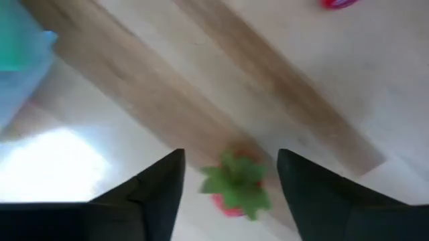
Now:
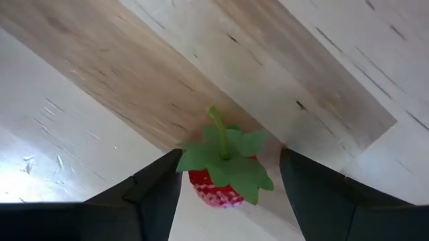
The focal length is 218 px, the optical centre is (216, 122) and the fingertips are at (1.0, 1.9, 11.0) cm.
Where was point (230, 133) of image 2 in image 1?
[243, 162]
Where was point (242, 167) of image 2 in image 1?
[248, 191]
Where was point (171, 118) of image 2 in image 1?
[200, 145]
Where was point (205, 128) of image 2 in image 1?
[224, 155]
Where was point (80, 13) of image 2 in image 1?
[133, 64]
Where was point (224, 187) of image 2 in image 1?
[233, 207]
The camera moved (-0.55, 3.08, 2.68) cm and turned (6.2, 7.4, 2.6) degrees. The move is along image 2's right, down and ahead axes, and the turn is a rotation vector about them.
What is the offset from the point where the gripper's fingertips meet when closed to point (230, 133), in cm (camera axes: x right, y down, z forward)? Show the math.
In image 1: (243, 162)
Lens distortion: small
Corrected for the turn = (243, 162) rotated by (-6.2, -7.4, -2.6) degrees = (217, 186)
Parallax in y = 186 - 133 = 53 px
Pixels from centre = 186 - 122 = 64 px
Depth = (focal length · move down - pixels from centre · move ahead) / parallax = (218 · 3.08 - 64 · 2.68) / 53 = (671.44 - 171.52) / 53 = 499.92 / 53 = 9.4 cm
Right of the camera = (x - centre x) · depth / focal length = (230 - 216) · 9.4 / 218 = 0.6 cm
Down from the camera = (y - centre y) · depth / focal length = (133 - 122) · 9.4 / 218 = 0.5 cm
From the fingertips = (right, down, depth) - fingertips = (0.6, 0.5, 9.4) - (1.0, 1.9, 11.0) = (-0.4, -1.4, -1.6) cm
Would the fingertips close on that exact spot? no
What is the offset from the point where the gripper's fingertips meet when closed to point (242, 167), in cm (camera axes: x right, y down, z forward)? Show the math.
In image 1: (248, 191)
Lens distortion: small
Corrected for the turn = (248, 191) rotated by (-6.2, -7.4, -2.6) degrees = (224, 216)
Parallax in y = 216 - 167 = 49 px
Pixels from centre = 216 - 122 = 94 px
Depth = (focal length · move down - pixels from centre · move ahead) / parallax = (218 · 3.08 - 94 · 2.68) / 49 = (671.44 - 251.92) / 49 = 419.52 / 49 = 8.6 cm
Right of the camera = (x - centre x) · depth / focal length = (242 - 216) · 8.6 / 218 = 1.0 cm
Down from the camera = (y - centre y) · depth / focal length = (167 - 122) · 8.6 / 218 = 1.8 cm
From the fingertips = (right, down, depth) - fingertips = (1.0, 1.8, 8.6) - (1.0, 1.9, 11.0) = (0.0, -0.1, -2.4) cm
Would the fingertips close on that exact spot? yes
